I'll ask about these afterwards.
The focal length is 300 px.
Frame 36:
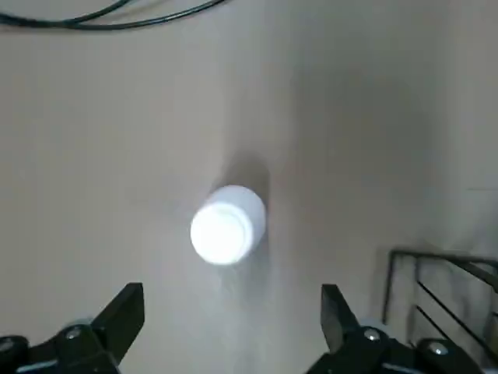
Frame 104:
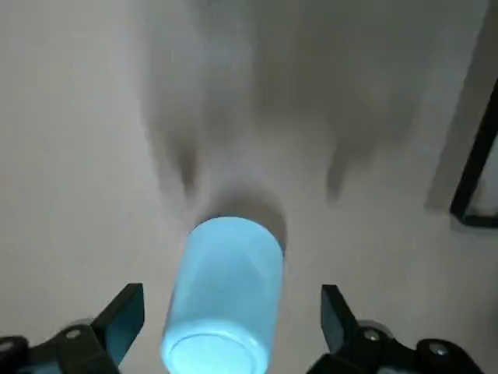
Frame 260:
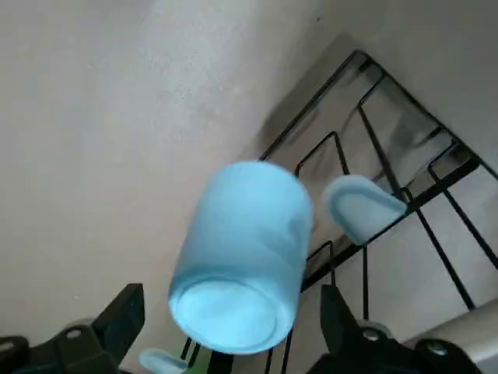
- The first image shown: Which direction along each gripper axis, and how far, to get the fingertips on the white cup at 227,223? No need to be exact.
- 13 millimetres to the left, 10 millimetres up and 104 millimetres forward
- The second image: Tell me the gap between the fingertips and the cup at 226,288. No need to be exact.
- 5 millimetres
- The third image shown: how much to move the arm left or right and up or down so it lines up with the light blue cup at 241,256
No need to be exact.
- 5 millimetres to the right and 27 millimetres up
